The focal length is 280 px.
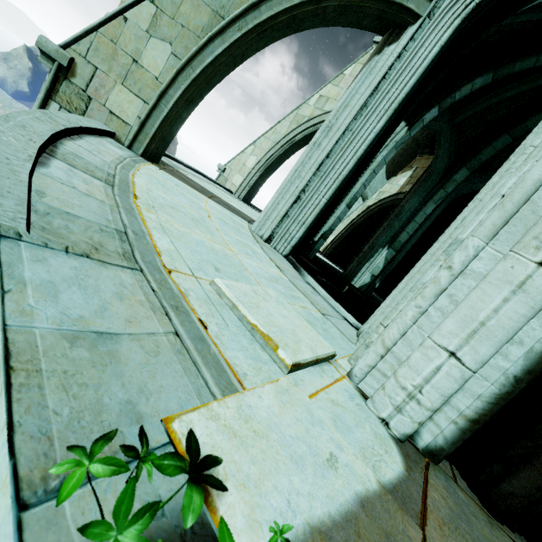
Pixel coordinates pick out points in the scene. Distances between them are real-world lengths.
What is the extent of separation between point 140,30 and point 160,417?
5.41 m

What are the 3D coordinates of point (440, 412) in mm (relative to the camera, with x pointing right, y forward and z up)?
(1074, 1744, -895)

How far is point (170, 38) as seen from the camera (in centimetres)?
415

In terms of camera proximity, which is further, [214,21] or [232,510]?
[214,21]

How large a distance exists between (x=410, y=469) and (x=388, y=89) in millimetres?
5178

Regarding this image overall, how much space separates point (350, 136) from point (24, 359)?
5112 millimetres

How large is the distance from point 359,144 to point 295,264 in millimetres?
2297

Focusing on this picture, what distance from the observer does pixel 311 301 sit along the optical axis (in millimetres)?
3432

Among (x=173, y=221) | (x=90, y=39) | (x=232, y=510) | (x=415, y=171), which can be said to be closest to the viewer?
(x=232, y=510)

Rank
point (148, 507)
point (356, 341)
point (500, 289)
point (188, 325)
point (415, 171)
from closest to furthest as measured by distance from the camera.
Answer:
point (148, 507)
point (188, 325)
point (500, 289)
point (356, 341)
point (415, 171)

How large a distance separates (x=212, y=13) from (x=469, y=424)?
18.7ft

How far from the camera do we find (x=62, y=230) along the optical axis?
4.39 ft

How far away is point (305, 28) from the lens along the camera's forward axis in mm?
4650

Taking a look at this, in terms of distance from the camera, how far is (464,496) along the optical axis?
1577 mm

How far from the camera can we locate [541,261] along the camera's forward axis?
1.47 meters

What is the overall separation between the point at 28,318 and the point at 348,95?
5495mm

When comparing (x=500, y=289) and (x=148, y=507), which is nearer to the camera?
(x=148, y=507)

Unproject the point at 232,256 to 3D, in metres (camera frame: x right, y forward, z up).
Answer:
(-0.41, 2.89, 0.15)

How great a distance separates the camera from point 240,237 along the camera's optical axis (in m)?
4.09

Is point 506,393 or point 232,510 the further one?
point 506,393

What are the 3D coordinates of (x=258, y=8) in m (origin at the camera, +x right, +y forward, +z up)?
(-0.19, 4.09, 3.89)

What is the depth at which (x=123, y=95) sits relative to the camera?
14.2ft

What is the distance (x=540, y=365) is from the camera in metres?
1.52
